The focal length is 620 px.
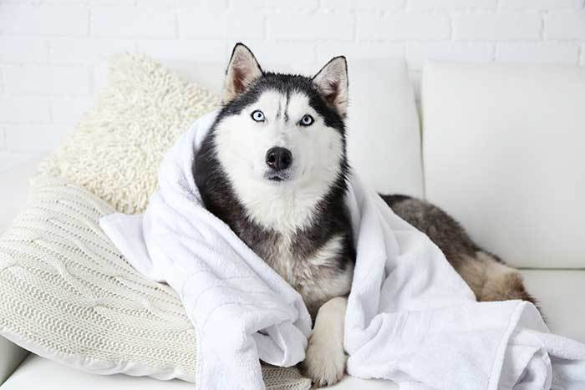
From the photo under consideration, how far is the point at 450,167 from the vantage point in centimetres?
199

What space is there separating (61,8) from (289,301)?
5.34ft

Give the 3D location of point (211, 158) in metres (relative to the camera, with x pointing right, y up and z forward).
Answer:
(-0.19, 0.08, 1.43)

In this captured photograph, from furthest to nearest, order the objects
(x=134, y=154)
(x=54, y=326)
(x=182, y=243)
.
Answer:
(x=134, y=154) → (x=182, y=243) → (x=54, y=326)

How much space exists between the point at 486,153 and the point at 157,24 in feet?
4.22

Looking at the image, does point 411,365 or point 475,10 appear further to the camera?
point 475,10

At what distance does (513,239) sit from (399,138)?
0.48 meters

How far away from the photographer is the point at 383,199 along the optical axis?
1832 millimetres

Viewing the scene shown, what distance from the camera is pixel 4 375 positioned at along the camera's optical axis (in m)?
1.19

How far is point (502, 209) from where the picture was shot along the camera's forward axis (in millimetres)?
1959

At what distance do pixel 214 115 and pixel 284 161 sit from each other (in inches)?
13.7

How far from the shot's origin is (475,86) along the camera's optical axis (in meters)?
2.02

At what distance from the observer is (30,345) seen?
113 cm

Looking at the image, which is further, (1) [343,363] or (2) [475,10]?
(2) [475,10]

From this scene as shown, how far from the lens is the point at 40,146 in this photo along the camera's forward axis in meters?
2.48

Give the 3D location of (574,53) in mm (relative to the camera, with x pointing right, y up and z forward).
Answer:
(1066, 537, 2348)

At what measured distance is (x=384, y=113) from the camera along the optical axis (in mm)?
2018

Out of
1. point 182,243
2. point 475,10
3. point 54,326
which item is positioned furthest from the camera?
point 475,10

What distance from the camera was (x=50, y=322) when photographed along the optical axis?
45.3 inches

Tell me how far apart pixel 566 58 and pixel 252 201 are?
158 centimetres

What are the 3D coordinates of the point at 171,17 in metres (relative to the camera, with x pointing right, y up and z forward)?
(-0.45, 0.67, 2.33)

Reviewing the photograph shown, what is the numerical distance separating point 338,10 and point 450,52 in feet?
1.49

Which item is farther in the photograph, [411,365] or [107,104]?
[107,104]
